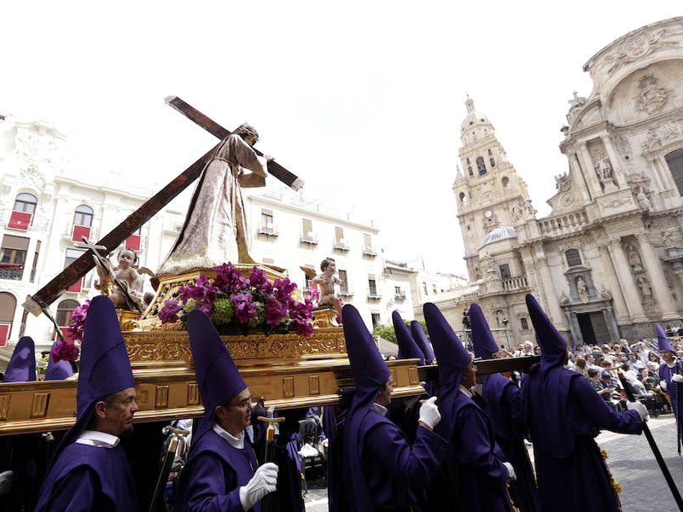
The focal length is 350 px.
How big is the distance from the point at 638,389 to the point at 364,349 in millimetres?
12056

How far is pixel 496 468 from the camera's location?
2907mm

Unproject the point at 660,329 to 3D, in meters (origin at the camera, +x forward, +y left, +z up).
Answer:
(8.07, -7.41, -1.72)

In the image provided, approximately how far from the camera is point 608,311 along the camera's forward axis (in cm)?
2571

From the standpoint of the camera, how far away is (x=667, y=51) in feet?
89.2

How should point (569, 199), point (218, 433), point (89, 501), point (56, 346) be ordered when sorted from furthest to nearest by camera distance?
1. point (569, 199)
2. point (56, 346)
3. point (218, 433)
4. point (89, 501)

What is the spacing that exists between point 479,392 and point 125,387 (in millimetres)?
4298

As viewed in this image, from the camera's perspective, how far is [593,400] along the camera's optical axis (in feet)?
11.8

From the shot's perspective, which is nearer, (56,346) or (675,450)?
(56,346)

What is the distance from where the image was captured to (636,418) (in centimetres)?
354

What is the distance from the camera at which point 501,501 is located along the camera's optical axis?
3.10 m

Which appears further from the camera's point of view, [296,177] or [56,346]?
[296,177]

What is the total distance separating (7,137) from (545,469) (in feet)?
91.3

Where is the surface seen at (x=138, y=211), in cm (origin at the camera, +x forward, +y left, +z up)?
(439, 257, 57)

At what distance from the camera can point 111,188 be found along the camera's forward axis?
2071cm

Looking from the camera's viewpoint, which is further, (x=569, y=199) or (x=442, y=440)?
(x=569, y=199)

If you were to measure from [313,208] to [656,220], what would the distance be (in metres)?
26.0

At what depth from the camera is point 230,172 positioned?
4656 millimetres

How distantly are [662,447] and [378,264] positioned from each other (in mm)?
21835

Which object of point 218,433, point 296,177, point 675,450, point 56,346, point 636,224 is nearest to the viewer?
point 218,433

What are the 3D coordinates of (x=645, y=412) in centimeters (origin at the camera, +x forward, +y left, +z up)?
(369, -322, -166)

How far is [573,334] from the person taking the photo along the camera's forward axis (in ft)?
87.3

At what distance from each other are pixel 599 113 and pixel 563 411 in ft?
114
